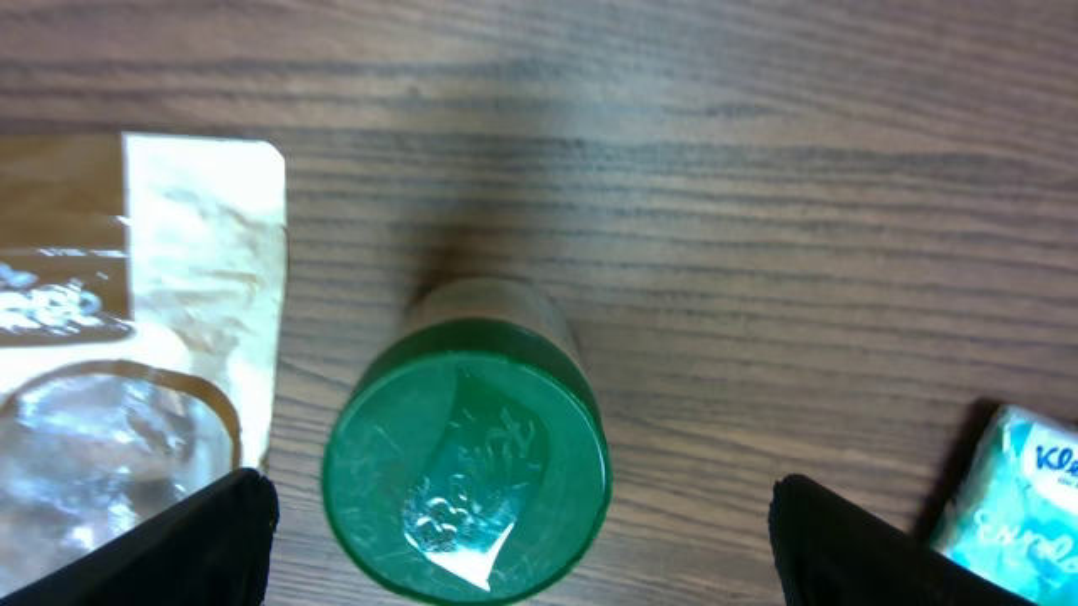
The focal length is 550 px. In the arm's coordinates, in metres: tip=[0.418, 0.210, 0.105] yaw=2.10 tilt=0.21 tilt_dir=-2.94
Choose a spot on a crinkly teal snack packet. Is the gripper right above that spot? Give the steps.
Crinkly teal snack packet: at (1004, 536)
Spot straight below the gripper: (527, 447)
Gap right in the image ~ 0.176 m
Gap up in the image ~ -0.072 m
Image right, in the arm's axes = (cos(yaw), sin(yaw)) = (cos(2.10), sin(2.10)) = (-0.505, 0.863)
Image up, in the arm's axes = (-sin(yaw), cos(yaw)) = (-0.863, -0.505)
Move = gap right * image right + gap up * image up = 0.176 * (-0.505, 0.863) + (-0.072) * (-0.863, -0.505) = (-0.027, 0.188) m
Target = tip + move = (0.418, 0.210) + (-0.027, 0.188) = (0.391, 0.398) m
Distance to move = sqrt((-0.027)**2 + 0.188**2) = 0.190 m
Lined up (within 0.02 m)? 0.190 >= 0.02, so no
